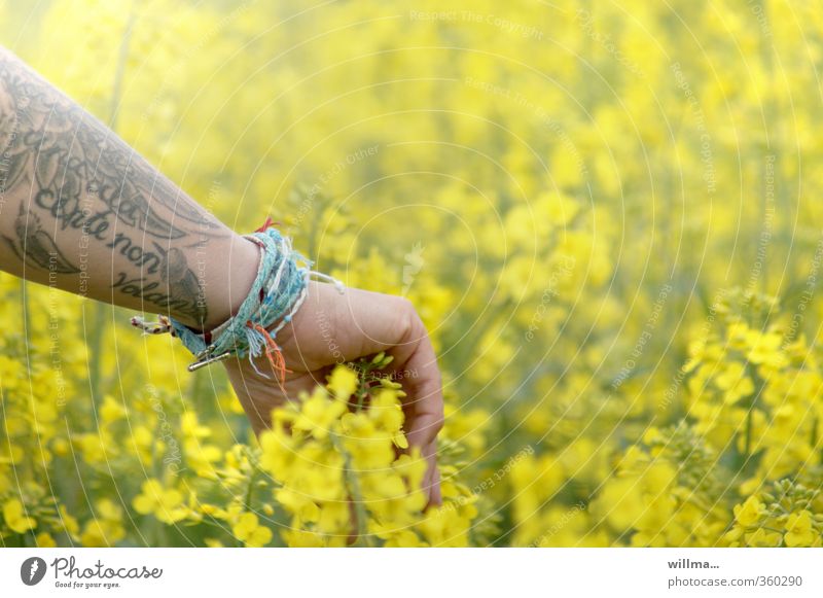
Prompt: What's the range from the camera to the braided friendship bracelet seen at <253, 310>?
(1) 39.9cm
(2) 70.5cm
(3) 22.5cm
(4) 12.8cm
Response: 2

